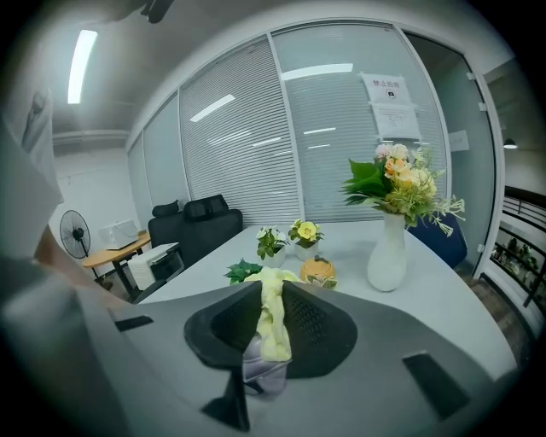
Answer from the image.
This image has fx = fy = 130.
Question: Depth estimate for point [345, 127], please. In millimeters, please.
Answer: 638 millimeters

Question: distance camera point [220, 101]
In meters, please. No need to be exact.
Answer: 0.84 meters

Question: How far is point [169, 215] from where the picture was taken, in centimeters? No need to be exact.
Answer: 118 centimeters

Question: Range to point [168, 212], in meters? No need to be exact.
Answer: 1.19 meters

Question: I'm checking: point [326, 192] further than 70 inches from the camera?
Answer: no

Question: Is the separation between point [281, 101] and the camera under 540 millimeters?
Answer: no

